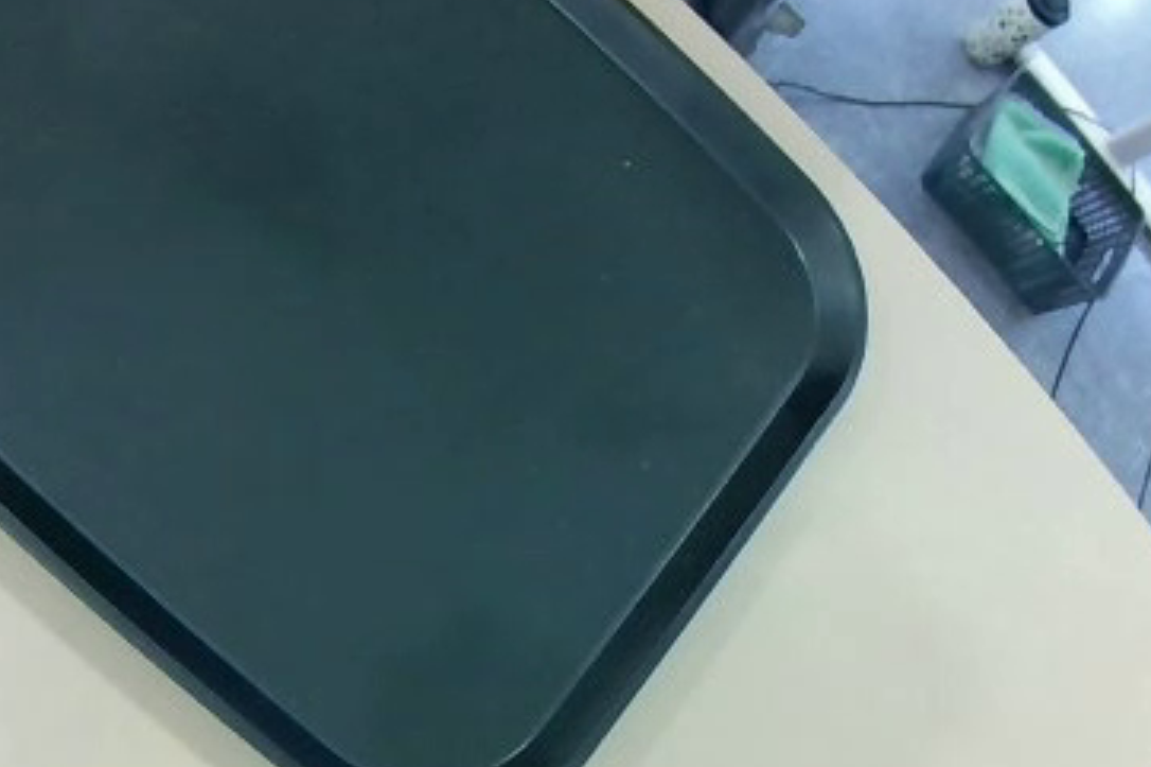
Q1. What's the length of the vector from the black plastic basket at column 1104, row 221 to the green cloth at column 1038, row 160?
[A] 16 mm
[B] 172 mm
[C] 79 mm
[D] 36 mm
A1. B

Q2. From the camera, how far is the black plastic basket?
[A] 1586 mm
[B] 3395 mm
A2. A

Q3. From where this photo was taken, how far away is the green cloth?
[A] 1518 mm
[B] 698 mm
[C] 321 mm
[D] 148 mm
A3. A

